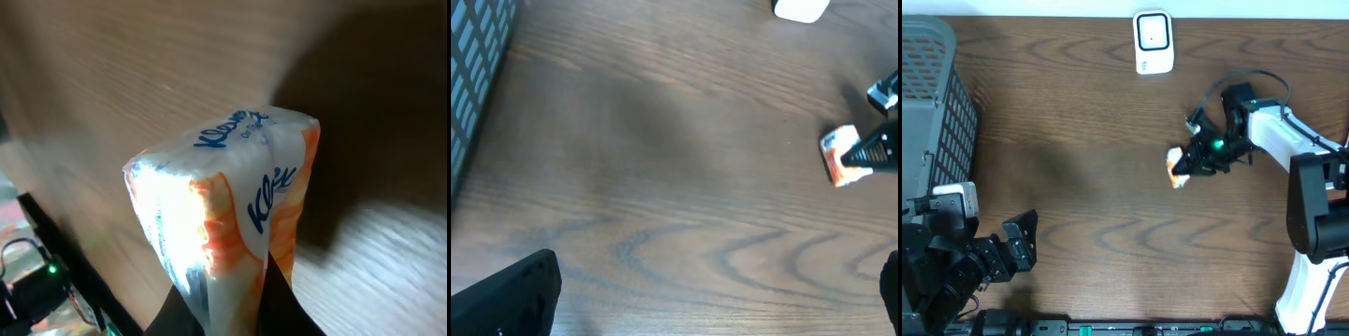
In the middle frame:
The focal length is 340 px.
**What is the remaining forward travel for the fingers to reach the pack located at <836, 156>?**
35.3 centimeters.

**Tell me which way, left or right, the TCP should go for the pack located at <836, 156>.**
Right.

